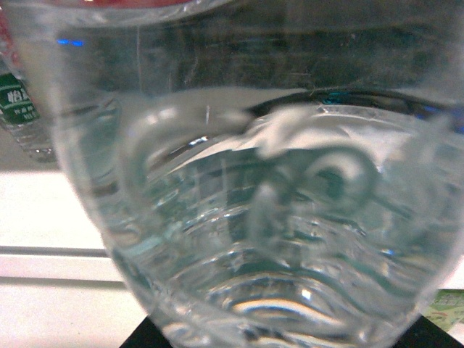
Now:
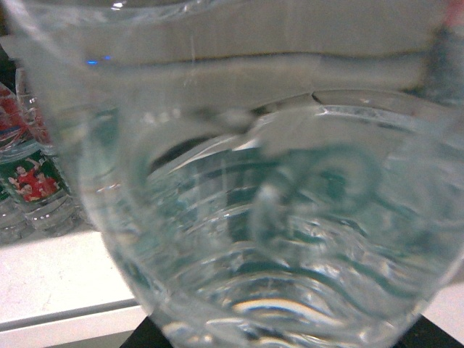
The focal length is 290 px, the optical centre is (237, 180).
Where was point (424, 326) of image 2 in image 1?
on the gripper
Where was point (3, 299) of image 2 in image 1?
[82, 224]
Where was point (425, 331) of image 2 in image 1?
on the gripper
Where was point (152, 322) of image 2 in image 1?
on the gripper
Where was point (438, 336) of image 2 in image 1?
on the gripper
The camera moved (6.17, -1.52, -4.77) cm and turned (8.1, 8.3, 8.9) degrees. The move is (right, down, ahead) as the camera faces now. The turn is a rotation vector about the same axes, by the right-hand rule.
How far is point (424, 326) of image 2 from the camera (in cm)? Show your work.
Match in image 1: it moves with the camera, so can't triangulate
Depth: about 7.1 cm
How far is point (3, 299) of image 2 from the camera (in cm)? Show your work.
Match in image 1: (82, 224)
Lens distortion: small
Corrected for the turn = (82, 224) rotated by (-8.1, -8.3, -8.9) degrees = (29, 304)
Disparity in x = 29 - 3 = 26 px
Pixels from centre = 29 - 237 = -208 px
Depth = (focal length * move right - pixels from centre * move ahead) / disparity = (290 * 6.17 - (-208) * (-4.77)) / 26 = (1789.3 - 992.16) / 26 = 797.14 / 26 = 30.7 cm
